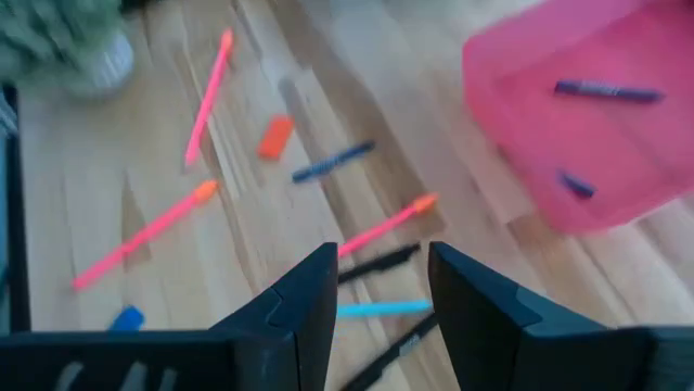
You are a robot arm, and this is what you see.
The spot at pixel (532, 43) has a depth from the camera of 33.9 centimetres.
The spot at pixel (227, 155) and the spot at pixel (267, 366) are 35.7 centimetres apart.
The straight-line distance between the spot at pixel (532, 43) and the spot at pixel (295, 213) is 28.2 centimetres.
Of the spot at pixel (75, 353) and the spot at pixel (227, 155), the one nearer the lens is the spot at pixel (75, 353).
The spot at pixel (295, 213) appears at a camera distance of 33.9 centimetres.
Ranking the spot at pixel (140, 236) and the spot at pixel (97, 121) by depth, the farther comes out as the spot at pixel (97, 121).
Going straight from the spot at pixel (140, 236) to the spot at pixel (97, 121) covers 17.3 centimetres.
The image puts the spot at pixel (267, 366) at a depth of 4.4 centimetres.
